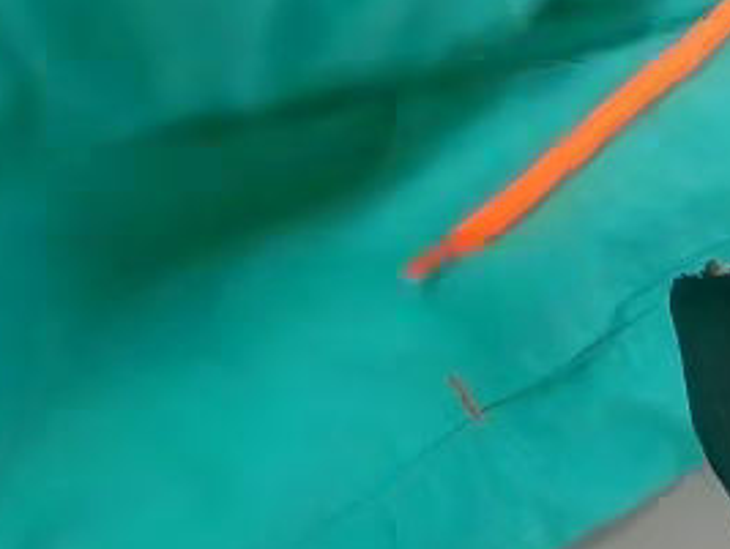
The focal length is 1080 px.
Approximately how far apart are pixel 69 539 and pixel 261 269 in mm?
62

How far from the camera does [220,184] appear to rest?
0.701ft

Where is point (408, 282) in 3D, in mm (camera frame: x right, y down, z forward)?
(8, 2, 208)

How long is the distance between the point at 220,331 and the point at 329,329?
0.021m

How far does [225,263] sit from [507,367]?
0.189 ft

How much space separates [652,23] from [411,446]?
0.108 metres

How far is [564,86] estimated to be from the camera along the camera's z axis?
0.227 meters

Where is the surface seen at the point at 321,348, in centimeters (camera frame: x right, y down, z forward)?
(-0.9, 1.4, 20.5)

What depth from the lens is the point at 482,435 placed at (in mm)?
202

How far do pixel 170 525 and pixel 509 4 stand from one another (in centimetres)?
11.5

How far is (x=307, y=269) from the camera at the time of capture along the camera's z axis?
212 mm

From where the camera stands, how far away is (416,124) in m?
0.223

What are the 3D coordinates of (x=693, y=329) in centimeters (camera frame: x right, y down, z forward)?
(3.1, 0.5, 10.8)

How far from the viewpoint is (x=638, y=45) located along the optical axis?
9.19 inches

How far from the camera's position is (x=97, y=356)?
0.207 m

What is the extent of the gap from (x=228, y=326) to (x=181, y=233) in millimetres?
21

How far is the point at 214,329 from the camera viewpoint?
209mm

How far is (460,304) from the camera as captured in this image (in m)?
0.206
